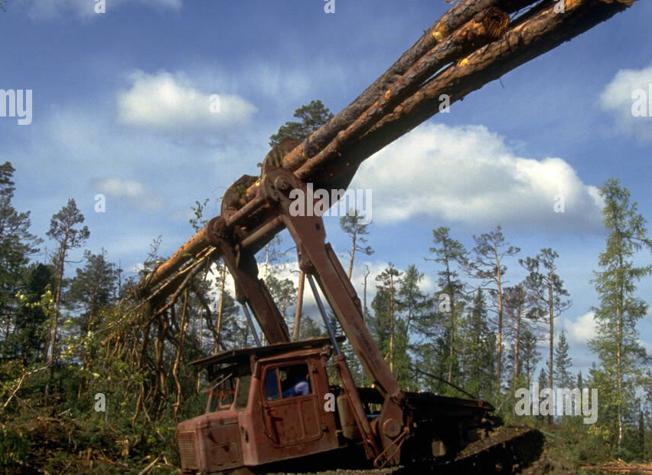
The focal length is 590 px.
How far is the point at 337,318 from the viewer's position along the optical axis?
7.90 m

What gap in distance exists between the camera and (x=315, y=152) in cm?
797

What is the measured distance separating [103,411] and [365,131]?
8.20 meters

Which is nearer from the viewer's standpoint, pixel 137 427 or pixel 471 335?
pixel 137 427

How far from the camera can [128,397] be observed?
12.2m

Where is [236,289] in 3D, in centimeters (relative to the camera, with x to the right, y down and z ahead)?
(-151, 88, 1001)

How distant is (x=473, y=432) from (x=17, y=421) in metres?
7.28

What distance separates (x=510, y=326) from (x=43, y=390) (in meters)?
29.6

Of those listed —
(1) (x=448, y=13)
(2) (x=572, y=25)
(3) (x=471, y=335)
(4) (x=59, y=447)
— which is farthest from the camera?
(3) (x=471, y=335)

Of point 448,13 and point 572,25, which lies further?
point 448,13

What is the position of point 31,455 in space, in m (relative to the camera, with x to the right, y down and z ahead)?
(-4.88, 3.62, 9.91)

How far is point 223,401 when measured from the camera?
8589 mm

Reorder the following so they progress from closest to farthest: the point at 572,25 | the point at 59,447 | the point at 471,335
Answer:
the point at 572,25, the point at 59,447, the point at 471,335

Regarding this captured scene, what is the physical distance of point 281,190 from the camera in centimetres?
814

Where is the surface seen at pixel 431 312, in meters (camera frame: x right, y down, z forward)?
(6.31, 4.51, 35.53)

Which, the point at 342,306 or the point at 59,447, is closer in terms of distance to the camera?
the point at 342,306

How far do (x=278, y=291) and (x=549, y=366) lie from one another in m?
17.3

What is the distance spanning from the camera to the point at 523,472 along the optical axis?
8487 mm

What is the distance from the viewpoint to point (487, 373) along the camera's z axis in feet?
112

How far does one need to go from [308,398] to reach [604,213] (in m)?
23.3

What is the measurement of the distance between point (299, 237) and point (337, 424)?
263 cm

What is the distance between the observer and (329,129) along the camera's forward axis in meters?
7.68

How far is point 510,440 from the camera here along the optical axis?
8514 mm
